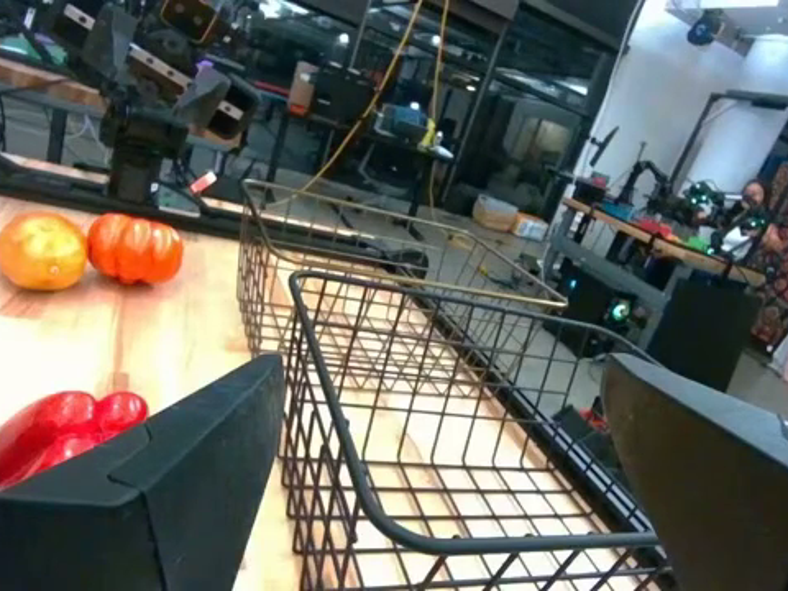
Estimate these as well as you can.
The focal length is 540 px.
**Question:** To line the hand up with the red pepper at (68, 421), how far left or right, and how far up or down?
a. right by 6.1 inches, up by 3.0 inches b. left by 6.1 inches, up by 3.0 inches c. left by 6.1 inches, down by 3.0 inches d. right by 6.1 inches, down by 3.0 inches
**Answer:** c. left by 6.1 inches, down by 3.0 inches

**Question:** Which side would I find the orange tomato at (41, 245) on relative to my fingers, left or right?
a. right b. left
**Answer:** b. left

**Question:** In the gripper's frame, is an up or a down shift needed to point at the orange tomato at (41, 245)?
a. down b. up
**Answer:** a. down

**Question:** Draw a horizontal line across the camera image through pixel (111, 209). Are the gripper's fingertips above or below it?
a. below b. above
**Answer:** a. below

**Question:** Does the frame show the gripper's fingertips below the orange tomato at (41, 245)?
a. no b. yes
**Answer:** b. yes

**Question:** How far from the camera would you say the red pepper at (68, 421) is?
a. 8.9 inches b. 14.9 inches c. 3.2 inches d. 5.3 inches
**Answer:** a. 8.9 inches

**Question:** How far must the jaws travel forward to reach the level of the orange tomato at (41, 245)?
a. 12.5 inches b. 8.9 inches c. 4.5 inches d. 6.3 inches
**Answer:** a. 12.5 inches

